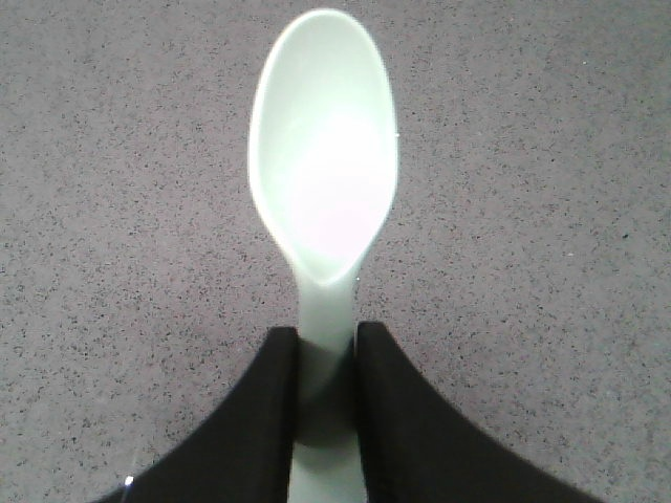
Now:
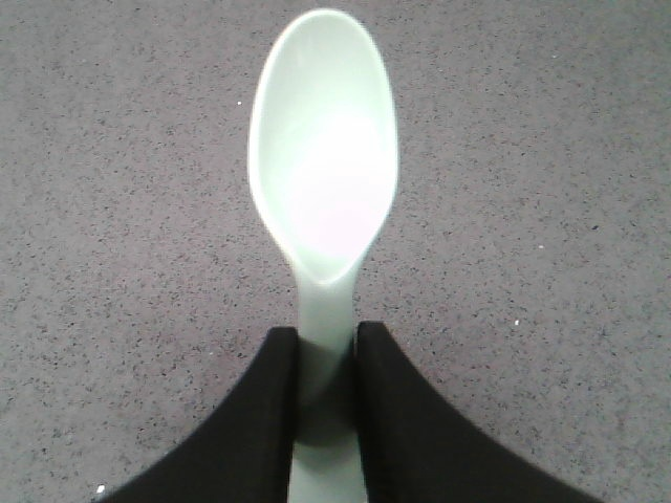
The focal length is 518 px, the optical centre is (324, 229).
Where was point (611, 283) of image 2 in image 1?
[641, 292]
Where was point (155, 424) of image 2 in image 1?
[184, 418]
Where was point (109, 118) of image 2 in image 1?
[140, 113]
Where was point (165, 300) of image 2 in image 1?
[194, 294]
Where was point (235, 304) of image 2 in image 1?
[263, 301]
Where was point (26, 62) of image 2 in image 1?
[58, 54]
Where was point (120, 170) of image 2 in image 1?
[150, 165]
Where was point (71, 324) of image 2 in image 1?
[101, 316]
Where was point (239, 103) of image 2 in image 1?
hidden
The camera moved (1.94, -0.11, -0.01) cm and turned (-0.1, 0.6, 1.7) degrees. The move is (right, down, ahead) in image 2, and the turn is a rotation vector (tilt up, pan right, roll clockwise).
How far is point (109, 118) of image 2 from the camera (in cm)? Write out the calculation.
In image 1: (140, 113)
Lens distortion: small
With the camera's turn undone = (140, 113) rotated by (0.1, -0.6, -1.7) degrees = (130, 117)
Parallax in x = 130 - 109 = 21 px
Pixels from centre = 130 - 324 = -194 px
Depth = (focal length × move right - pixels from centre × move ahead) / parallax = (518 × 1.94 - (-194) × (-0.01)) / 21 = (1004.92 - 1.94) / 21 = 1002.98 / 21 = 47.8 cm
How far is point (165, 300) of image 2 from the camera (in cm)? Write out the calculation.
In image 1: (194, 294)
Lens distortion: small
With the camera's turn undone = (194, 294) rotated by (0.1, -0.6, -1.7) degrees = (190, 297)
Parallax in x = 190 - 165 = 25 px
Pixels from centre = 190 - 324 = -134 px
Depth = (focal length × move right - pixels from centre × move ahead) / parallax = (518 × 1.94 - (-134) × (-0.01)) / 25 = (1004.92 - 1.34) / 25 = 1003.58 / 25 = 40.1 cm
